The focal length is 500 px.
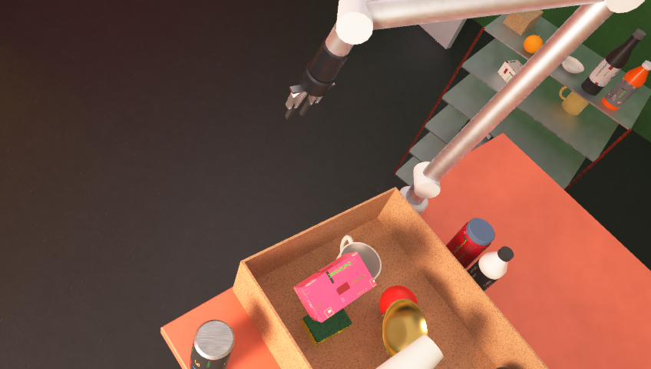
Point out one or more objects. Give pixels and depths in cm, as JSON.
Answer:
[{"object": "box", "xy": [335, 286], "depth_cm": 87.7}, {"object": "can", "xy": [212, 345], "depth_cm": 79.7}, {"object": "bowl", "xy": [401, 326], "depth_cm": 97.6}, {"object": "jar", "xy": [471, 241], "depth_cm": 107.1}]

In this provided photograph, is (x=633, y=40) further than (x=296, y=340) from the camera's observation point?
Yes

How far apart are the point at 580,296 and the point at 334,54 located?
2.872 feet

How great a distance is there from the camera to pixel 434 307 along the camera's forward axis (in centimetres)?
109.3

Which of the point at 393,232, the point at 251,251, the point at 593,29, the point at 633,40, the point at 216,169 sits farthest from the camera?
the point at 216,169

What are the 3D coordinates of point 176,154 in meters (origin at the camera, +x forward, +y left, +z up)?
(2.071, 0.622, 0.126)

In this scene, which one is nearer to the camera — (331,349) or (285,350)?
(285,350)

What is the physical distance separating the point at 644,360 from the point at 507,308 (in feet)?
1.153

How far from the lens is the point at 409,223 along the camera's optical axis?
1.112 meters

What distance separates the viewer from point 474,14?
2.578 ft

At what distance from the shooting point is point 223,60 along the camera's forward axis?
2495mm

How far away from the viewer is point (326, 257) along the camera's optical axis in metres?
1.094

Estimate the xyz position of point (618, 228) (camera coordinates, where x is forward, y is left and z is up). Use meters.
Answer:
(2.541, -1.497, -0.226)

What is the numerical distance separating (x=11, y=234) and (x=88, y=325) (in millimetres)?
431

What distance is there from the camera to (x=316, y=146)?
2314 millimetres

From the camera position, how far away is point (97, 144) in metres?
1.993

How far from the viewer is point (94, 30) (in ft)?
7.793

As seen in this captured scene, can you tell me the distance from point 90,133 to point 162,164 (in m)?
0.316
